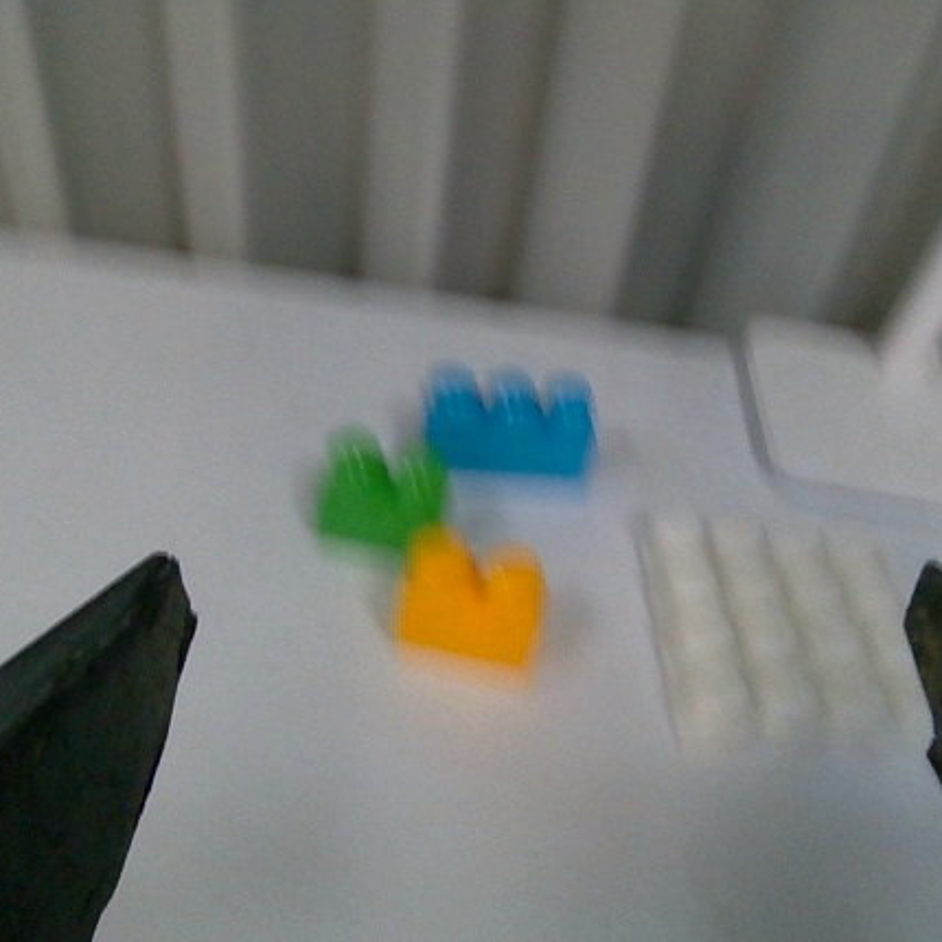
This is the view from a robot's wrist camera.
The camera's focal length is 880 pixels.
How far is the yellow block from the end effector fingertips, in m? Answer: about 0.283 meters
